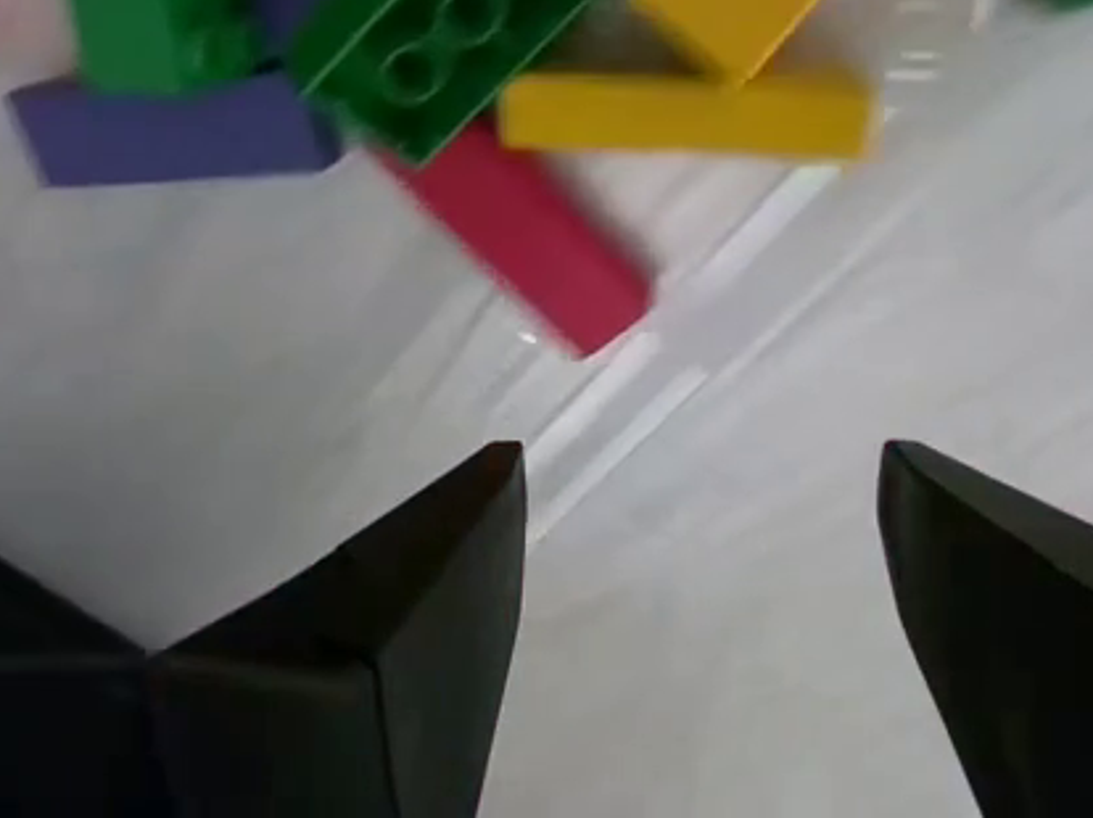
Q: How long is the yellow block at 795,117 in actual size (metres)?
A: I make the yellow block at 795,117 about 0.076 metres.
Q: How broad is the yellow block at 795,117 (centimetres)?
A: 1.4 centimetres or so.
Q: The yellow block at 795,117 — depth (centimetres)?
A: The depth is 17.4 centimetres.
